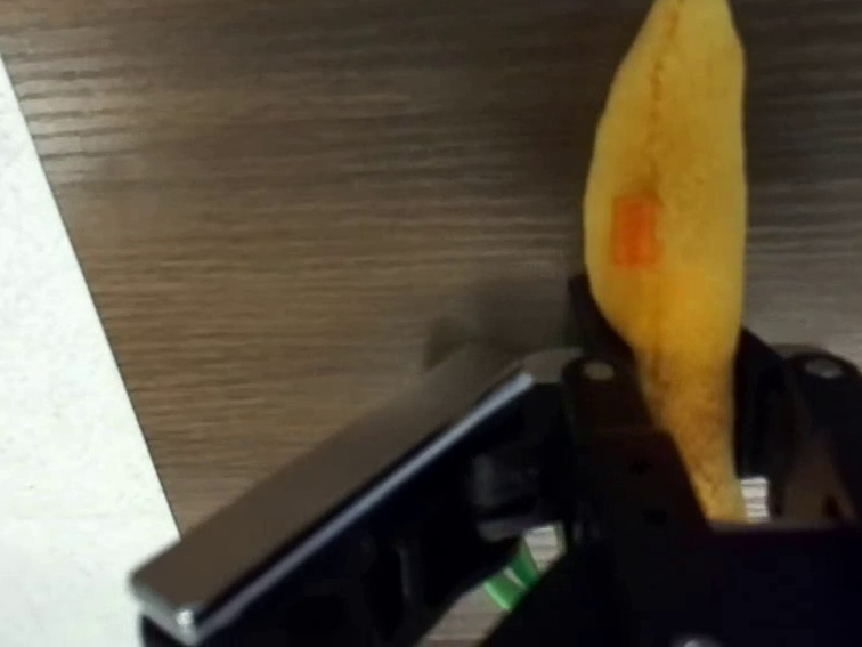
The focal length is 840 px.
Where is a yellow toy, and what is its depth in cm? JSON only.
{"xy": [668, 166], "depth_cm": 13.3}
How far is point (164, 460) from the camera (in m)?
0.204
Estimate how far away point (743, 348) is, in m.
0.145
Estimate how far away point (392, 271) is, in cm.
17.3
